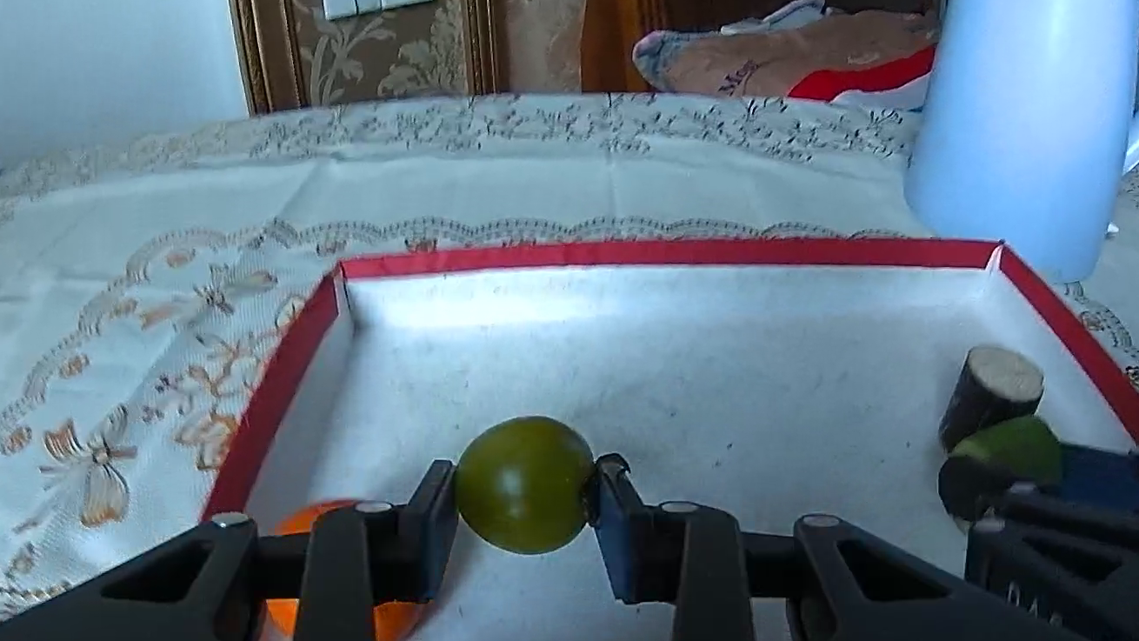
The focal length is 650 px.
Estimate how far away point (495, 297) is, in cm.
27.4
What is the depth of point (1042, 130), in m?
0.269
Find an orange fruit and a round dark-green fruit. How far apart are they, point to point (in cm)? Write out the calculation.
Orange fruit: at (394, 618), depth ≈ 15.5 cm
Round dark-green fruit: at (520, 477), depth ≈ 13.9 cm
Difference across the image ≈ 5.4 cm
Depth difference = 15.5 - 13.9 = 1.6 cm
Total distance = √(difference across the image² + depth difference²) = √(5.4² + 1.6²) = 5.6 cm
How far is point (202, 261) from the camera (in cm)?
35.3
